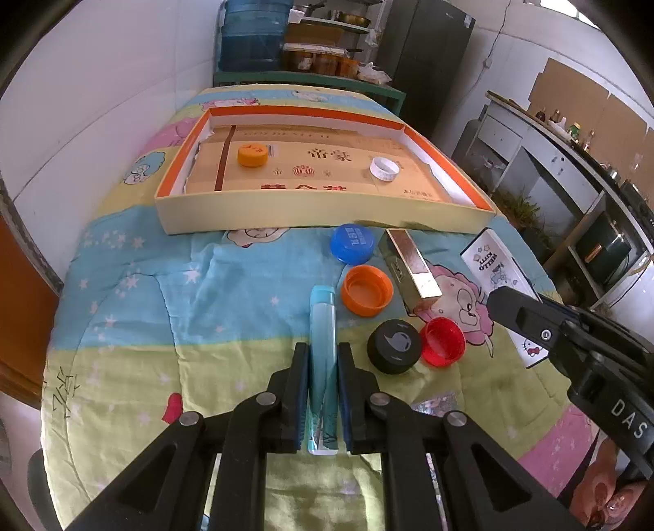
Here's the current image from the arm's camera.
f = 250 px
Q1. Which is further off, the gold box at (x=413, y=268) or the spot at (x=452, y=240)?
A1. The spot at (x=452, y=240).

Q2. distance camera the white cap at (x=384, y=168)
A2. Around 9.7 inches.

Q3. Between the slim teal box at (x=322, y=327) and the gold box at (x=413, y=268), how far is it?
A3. Around 3.0 inches.

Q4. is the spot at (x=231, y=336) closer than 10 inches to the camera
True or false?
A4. True.

